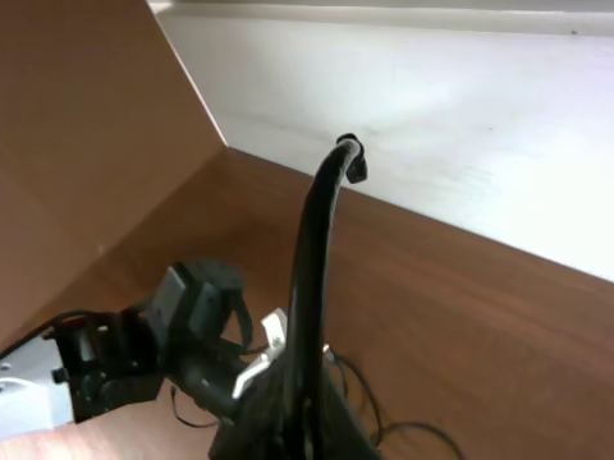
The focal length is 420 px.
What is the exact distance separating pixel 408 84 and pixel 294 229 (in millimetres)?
379

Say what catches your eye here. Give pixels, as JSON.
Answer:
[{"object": "small black plug", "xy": [348, 160]}]

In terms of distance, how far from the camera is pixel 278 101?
32.84 inches

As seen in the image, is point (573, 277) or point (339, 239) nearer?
point (573, 277)

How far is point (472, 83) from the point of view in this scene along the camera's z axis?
1.725 ft

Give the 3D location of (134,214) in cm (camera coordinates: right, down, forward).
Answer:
(-42.2, -3.9, 101.4)

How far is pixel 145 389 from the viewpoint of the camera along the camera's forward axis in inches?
14.14

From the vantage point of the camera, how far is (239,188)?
1001 millimetres

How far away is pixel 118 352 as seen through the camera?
1.155ft

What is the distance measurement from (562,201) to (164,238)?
787 millimetres

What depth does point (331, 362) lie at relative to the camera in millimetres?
646

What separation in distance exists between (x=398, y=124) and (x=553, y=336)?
1.263 ft

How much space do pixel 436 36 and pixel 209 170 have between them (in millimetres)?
717

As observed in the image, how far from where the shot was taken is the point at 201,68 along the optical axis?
942 millimetres

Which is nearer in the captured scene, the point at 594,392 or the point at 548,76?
the point at 548,76

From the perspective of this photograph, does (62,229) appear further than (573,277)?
Yes

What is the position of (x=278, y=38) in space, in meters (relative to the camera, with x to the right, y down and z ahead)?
(-0.049, -0.324, 0.701)

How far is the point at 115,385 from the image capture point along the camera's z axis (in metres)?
0.337
